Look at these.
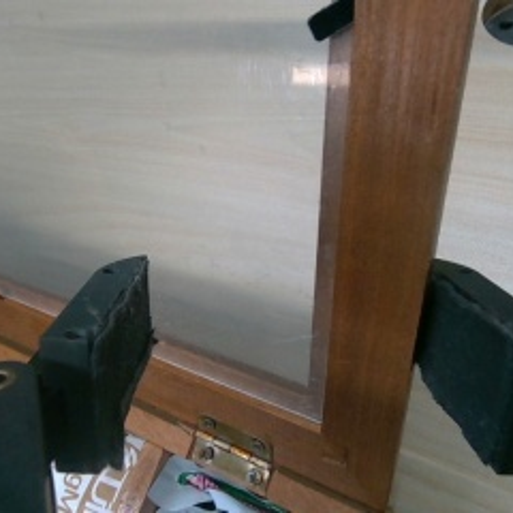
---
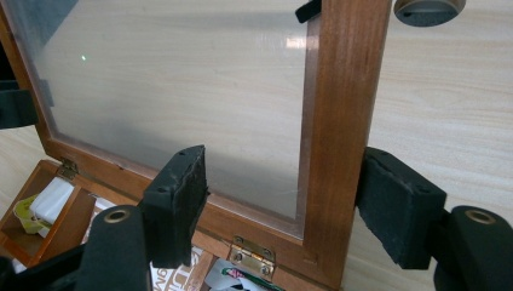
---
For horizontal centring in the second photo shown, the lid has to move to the right.
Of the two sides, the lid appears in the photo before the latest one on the left.
